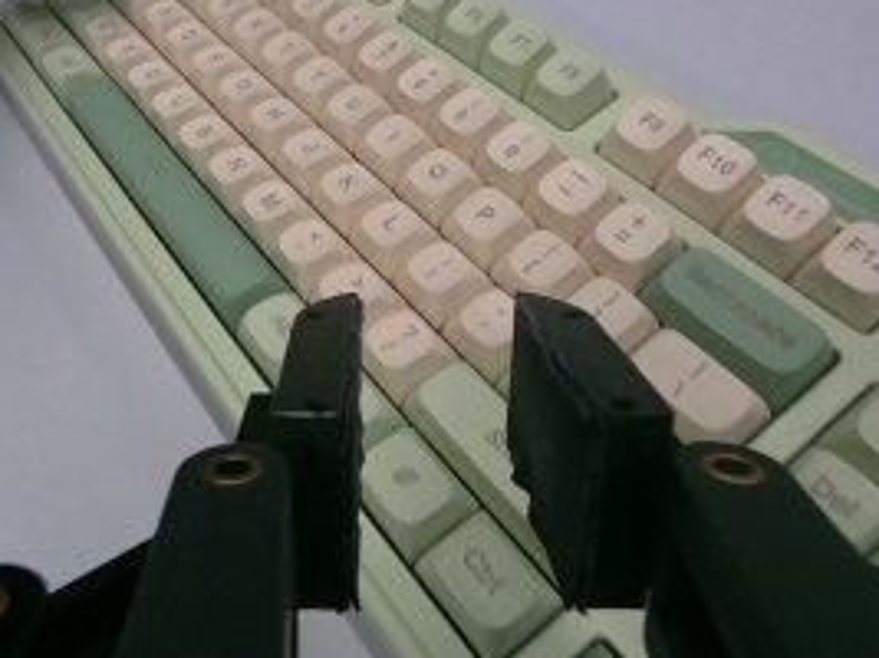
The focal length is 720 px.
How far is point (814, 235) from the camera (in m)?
0.153
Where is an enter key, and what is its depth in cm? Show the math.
Location: (702, 297)
Edge pixels: (715, 354), (766, 289)
Size in pixels = √((766 - 715)² + (354 - 289)²) = 83 px
Physical size ≈ 1.8 cm
Distance from the camera = focal length × physical size / size in pixels = 720 × 1.8 / 83 = 15.6 cm
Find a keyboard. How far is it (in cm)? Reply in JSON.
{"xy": [324, 129], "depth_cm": 21.0}
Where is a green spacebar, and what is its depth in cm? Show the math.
Location: (232, 274)
Edge pixels: (144, 212), (190, 175)
Size in pixels = √((190 - 144)² + (212 - 175)²) = 59 px
Physical size ≈ 1.6 cm
Distance from the camera = focal length × physical size / size in pixels = 720 × 1.6 / 59 = 19.5 cm
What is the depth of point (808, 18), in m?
0.249
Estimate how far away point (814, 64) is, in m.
0.235
